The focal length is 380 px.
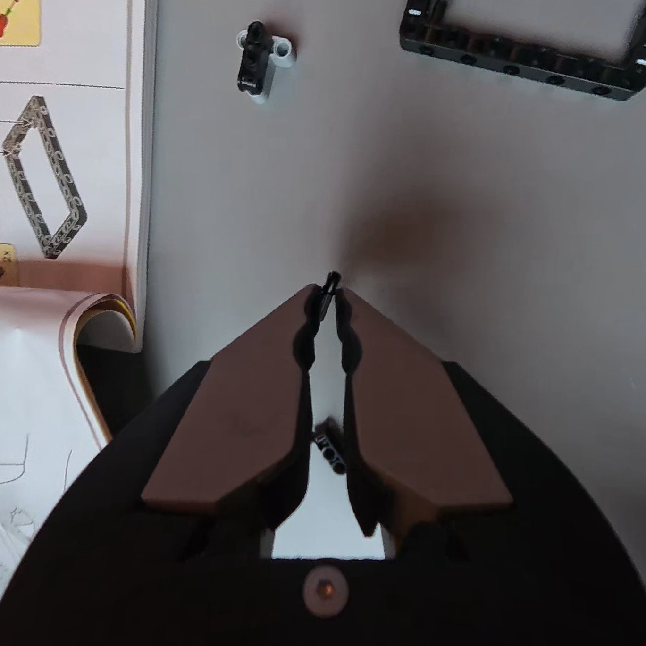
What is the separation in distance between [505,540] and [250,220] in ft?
0.498

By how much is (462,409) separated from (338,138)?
0.126 metres

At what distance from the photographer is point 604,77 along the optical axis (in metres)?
0.131

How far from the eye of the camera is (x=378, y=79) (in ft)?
0.501

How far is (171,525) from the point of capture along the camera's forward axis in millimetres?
61

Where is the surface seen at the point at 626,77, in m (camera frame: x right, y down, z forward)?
(0.105, -0.085, 0.130)

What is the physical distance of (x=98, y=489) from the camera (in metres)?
0.067

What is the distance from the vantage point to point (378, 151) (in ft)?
0.515

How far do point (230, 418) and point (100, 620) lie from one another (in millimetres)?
38

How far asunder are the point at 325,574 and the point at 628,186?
0.554 feet

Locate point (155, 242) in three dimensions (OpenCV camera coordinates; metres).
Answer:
(-0.080, -0.039, 0.183)

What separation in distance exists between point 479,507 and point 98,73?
21.6cm

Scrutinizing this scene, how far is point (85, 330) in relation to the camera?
18.7cm

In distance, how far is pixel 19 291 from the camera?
166 mm

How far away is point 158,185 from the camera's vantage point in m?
0.178

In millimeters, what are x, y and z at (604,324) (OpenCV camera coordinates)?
(113, 0, 150)

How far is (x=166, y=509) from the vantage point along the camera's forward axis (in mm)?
64
